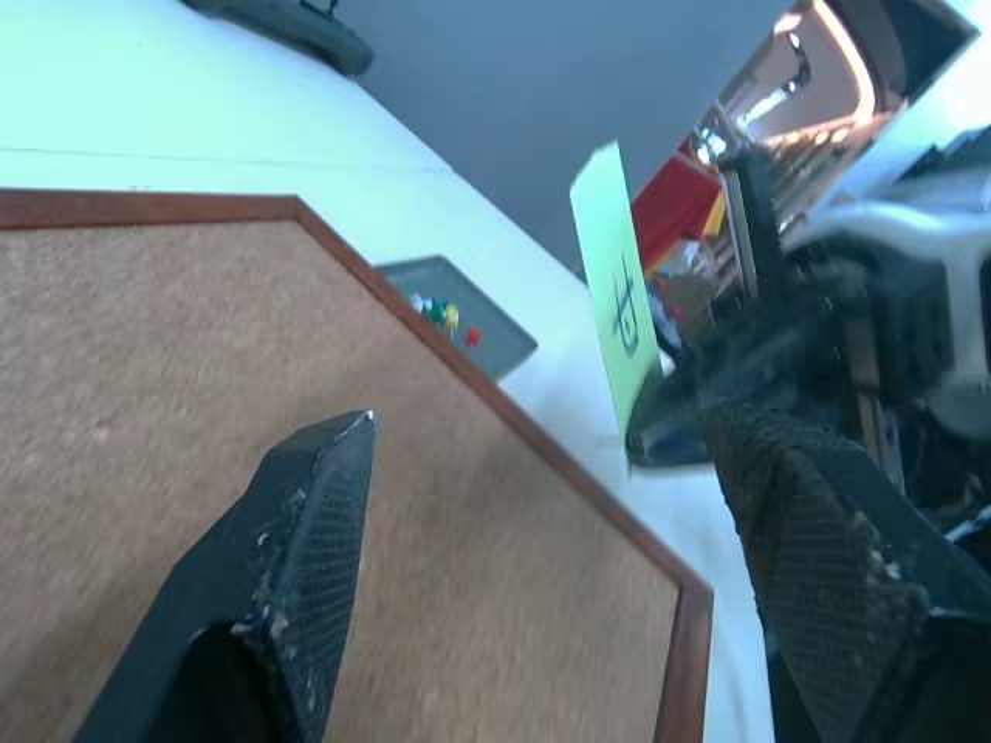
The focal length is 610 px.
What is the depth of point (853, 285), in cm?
15.5
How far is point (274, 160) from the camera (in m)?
0.38
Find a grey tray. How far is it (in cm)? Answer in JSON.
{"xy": [431, 277], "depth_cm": 39.8}
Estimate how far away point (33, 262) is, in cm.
18.1
